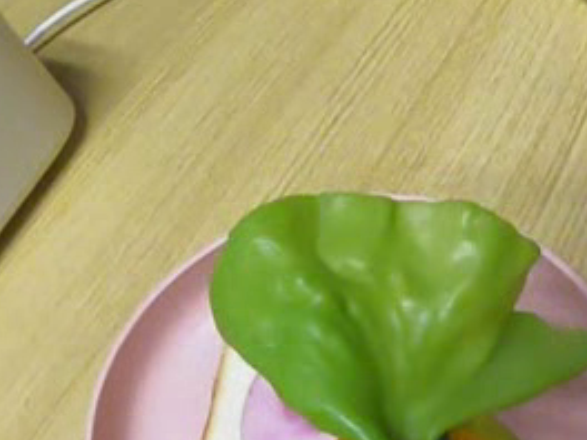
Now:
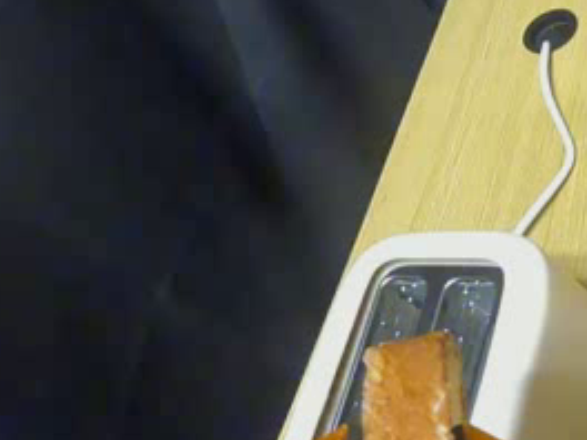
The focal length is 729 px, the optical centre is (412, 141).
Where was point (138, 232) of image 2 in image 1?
out of view
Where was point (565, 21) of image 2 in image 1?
out of view
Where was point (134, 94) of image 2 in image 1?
out of view
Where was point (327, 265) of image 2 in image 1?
hidden
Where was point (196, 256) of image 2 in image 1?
out of view
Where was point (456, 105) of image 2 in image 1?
out of view
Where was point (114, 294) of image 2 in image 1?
out of view
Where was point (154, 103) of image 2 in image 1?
out of view
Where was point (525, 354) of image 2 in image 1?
out of view
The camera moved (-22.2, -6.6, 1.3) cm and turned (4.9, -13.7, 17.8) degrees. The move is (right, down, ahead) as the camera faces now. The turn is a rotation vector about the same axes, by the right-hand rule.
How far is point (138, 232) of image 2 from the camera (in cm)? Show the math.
Same point in image 1: out of view, so can't triangulate
Depth by eye ≈ 85.4 cm
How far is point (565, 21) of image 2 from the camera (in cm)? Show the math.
Same point in image 1: out of view, so can't triangulate
Depth by eye ≈ 64.0 cm
